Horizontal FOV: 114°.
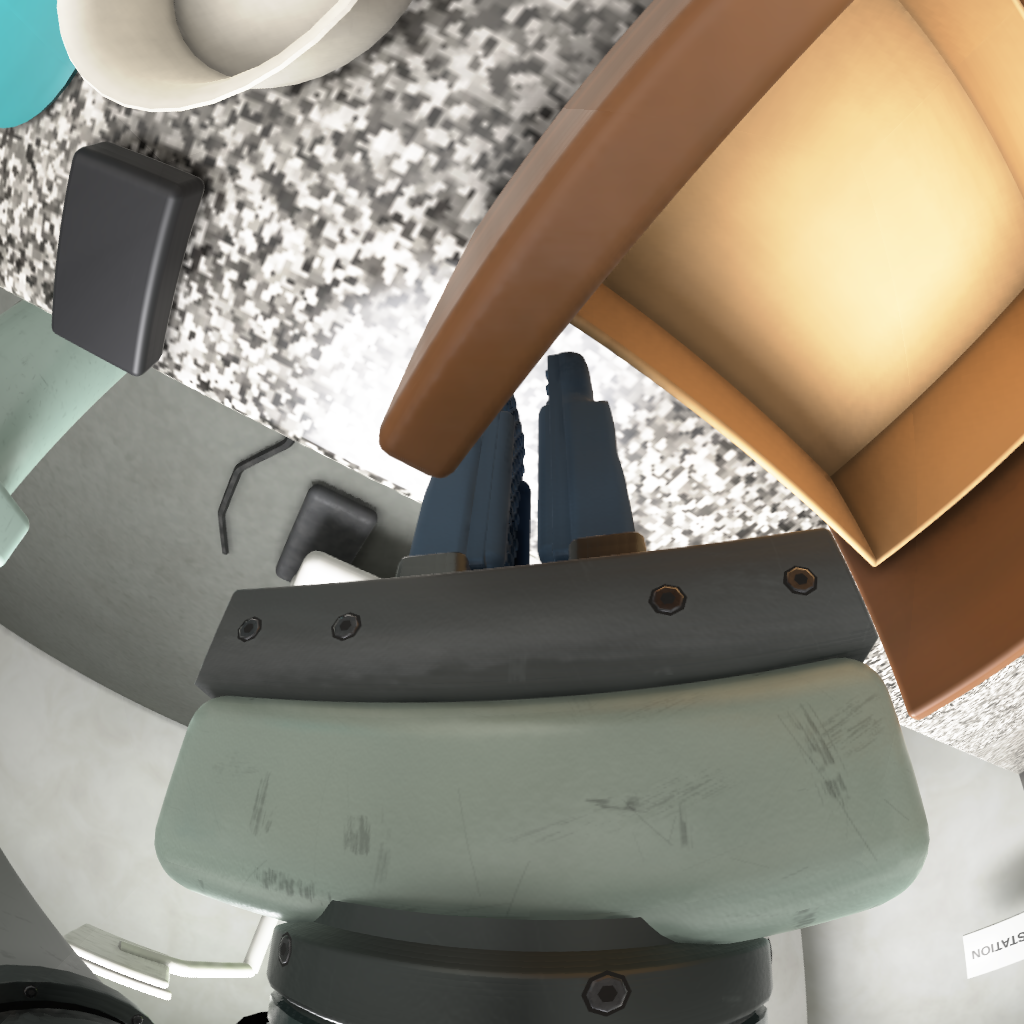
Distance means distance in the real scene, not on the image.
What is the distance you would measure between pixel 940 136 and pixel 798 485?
13.8cm

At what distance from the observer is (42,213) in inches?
5.33

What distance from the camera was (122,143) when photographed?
0.124 m

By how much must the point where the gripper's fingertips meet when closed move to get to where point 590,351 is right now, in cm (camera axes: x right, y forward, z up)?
(2.3, 4.1, 2.8)

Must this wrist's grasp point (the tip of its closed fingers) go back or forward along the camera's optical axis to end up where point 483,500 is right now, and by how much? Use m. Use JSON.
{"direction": "back", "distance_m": 0.052}

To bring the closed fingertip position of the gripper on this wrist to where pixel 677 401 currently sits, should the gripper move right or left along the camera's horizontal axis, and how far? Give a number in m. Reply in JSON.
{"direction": "right", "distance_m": 0.062}

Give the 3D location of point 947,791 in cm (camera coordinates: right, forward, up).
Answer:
(231.3, 175.0, -148.5)

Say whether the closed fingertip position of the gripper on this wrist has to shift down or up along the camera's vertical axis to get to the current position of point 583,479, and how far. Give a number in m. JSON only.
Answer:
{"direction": "down", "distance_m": 0.027}

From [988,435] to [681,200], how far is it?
0.141 m

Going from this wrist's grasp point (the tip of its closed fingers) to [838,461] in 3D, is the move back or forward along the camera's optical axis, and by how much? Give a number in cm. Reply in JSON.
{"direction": "forward", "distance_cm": 4.3}

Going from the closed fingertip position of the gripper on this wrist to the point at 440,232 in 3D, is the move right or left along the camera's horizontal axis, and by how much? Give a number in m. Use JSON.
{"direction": "left", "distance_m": 0.032}

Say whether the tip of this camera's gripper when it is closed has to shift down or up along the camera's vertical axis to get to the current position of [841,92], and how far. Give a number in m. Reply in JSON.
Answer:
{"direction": "up", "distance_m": 0.094}

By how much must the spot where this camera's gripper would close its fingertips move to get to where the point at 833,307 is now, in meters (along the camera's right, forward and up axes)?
(0.107, -0.002, 0.039)

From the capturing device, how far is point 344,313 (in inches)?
7.17

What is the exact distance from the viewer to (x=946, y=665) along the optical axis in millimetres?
127

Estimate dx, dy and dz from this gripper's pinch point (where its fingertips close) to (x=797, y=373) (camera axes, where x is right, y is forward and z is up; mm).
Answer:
(100, 17, 18)

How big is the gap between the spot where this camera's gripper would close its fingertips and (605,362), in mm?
59

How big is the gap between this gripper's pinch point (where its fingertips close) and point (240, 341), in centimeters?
13.4

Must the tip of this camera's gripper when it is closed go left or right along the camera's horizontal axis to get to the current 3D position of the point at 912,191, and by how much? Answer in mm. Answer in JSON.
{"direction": "right", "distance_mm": 129}

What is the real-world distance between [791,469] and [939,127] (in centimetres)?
13.7
